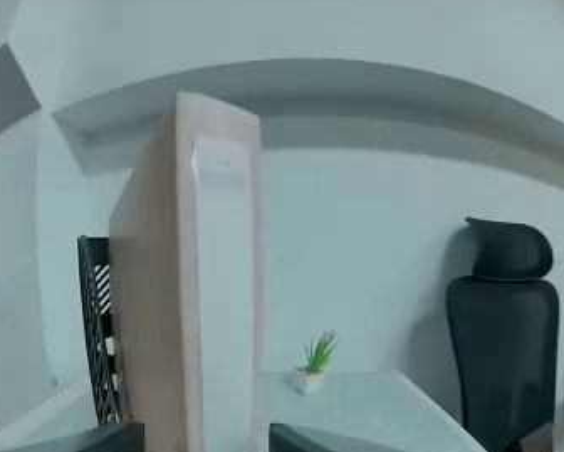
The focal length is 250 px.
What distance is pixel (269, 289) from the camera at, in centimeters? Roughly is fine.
about 65 centimeters
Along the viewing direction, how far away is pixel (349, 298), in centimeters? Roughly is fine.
about 66 centimeters
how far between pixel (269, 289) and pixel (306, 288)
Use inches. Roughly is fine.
about 4 inches
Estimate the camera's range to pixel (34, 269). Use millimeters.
about 414 millimeters
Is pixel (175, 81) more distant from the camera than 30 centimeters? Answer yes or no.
yes
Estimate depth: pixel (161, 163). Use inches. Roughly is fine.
about 4 inches
